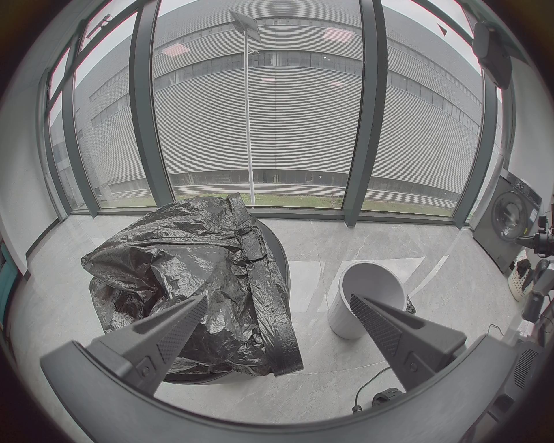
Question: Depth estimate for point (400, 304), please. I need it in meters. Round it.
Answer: 0.34 m from the camera.

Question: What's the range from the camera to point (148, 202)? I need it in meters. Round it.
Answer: Maybe 1.17 m.

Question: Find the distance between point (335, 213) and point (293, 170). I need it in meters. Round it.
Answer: Straight line: 0.45 m.

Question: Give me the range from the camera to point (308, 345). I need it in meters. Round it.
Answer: 0.45 m, roughly.

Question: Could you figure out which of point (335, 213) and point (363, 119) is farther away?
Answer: I'd go with point (335, 213).

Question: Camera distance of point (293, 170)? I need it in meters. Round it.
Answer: Around 0.99 m.

